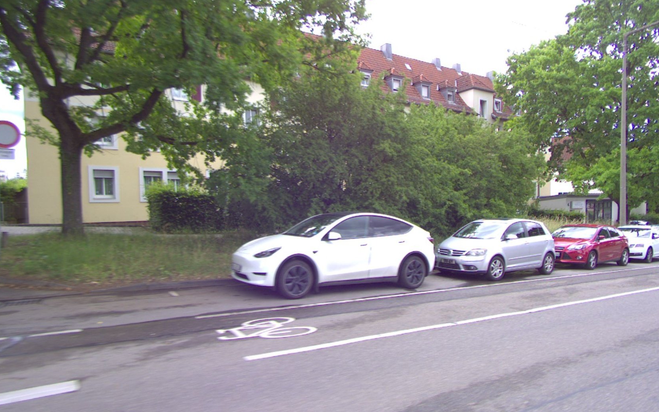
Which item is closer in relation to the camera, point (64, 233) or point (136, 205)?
point (64, 233)

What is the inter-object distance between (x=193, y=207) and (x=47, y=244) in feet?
27.4

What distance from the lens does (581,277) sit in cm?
1077

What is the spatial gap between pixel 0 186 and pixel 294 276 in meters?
20.4

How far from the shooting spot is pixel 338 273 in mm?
7698

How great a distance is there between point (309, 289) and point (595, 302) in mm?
5427

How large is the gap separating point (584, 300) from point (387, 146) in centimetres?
648

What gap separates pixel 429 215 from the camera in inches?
562

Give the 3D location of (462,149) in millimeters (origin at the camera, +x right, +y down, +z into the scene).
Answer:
(5654, -2300, 16987)

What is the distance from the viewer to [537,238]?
37.7 feet

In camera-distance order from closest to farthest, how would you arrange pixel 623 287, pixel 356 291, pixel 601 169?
pixel 356 291
pixel 623 287
pixel 601 169

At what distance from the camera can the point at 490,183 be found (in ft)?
54.4

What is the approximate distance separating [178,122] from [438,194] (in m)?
9.12

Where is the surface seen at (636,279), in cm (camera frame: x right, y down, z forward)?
(798, 185, 1038)

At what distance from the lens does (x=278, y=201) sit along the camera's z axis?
12.2 m

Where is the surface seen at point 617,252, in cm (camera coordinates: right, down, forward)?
(1049, 164, 1460)

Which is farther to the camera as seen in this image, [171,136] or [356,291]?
[171,136]

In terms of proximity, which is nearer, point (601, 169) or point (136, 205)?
point (136, 205)

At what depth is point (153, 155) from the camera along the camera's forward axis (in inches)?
880

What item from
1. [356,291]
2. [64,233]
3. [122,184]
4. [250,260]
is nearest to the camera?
[250,260]

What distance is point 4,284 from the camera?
24.1ft

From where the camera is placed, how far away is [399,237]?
8.60 m

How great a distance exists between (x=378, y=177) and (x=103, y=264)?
776 cm
